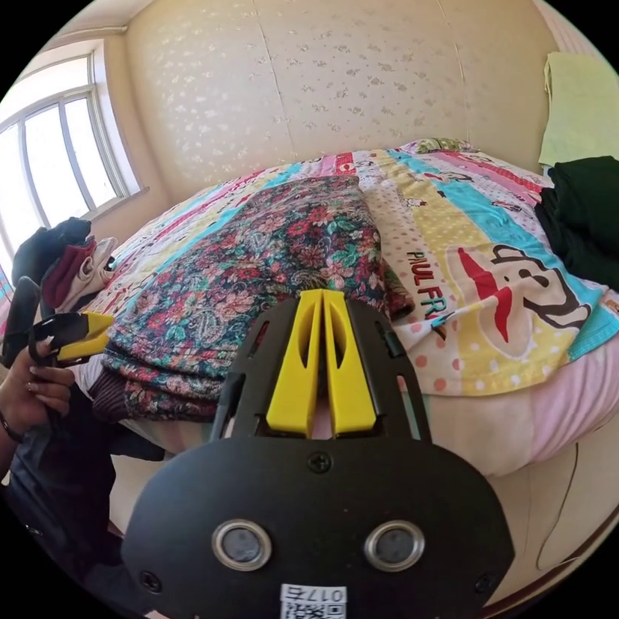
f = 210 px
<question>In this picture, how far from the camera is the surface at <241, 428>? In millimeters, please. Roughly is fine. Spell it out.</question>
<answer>Fifty-nine millimetres</answer>
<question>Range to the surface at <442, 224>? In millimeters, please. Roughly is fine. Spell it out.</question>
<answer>Three hundred four millimetres</answer>
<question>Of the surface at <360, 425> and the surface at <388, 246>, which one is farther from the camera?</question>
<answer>The surface at <388, 246></answer>
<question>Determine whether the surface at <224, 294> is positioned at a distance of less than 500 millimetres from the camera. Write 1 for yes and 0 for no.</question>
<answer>1</answer>
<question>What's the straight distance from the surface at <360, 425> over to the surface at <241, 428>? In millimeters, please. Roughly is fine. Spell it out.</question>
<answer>Thirty-seven millimetres</answer>
